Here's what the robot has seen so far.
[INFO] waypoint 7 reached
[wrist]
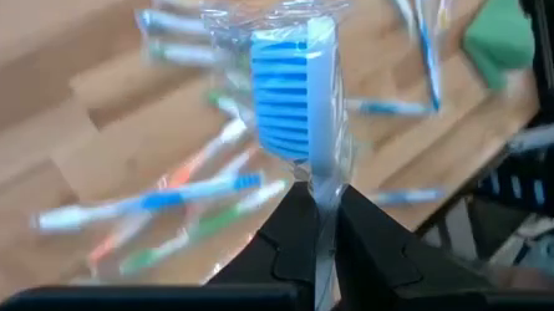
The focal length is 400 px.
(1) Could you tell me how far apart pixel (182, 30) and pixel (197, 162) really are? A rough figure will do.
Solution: 118mm
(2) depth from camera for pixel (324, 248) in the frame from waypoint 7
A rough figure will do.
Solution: 92mm
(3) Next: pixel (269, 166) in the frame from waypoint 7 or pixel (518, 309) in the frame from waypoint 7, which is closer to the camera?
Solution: pixel (518, 309) in the frame from waypoint 7
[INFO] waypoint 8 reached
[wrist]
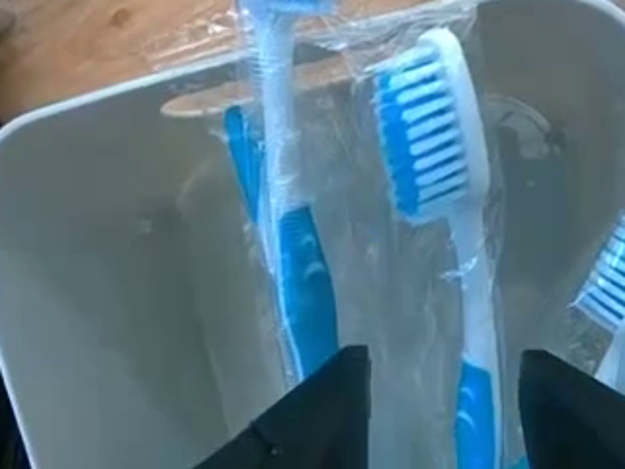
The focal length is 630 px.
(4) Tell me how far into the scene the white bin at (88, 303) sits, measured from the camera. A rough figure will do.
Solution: 164mm
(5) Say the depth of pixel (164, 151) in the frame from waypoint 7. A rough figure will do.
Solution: 359mm
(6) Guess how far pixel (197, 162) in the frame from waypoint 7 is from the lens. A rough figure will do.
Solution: 372mm
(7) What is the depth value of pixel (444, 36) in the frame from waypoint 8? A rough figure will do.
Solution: 103mm
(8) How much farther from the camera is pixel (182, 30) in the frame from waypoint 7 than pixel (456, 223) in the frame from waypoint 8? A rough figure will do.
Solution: 243mm
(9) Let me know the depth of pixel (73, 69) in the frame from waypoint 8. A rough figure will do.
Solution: 217mm
